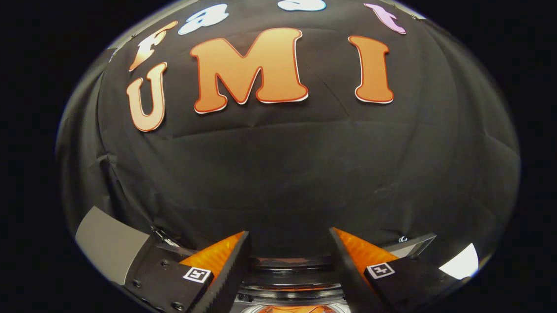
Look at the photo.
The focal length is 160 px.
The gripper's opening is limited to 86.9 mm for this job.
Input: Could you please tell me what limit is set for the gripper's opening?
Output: The gripper's opening is limited to 86.9 mm.
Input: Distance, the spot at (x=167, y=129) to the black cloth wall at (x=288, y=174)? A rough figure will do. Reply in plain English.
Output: They're about 514 millimeters apart.
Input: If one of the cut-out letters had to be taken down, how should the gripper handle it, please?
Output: Grip its edge gently, without bending it.
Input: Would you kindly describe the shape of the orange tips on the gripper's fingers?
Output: Roughly triangular, like wedges
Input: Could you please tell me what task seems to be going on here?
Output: The gripper seems to be facing a display of cut-out letters on dark fabric, though no clear handling task is under way.
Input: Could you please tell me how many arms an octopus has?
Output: An octopus has eight arms.
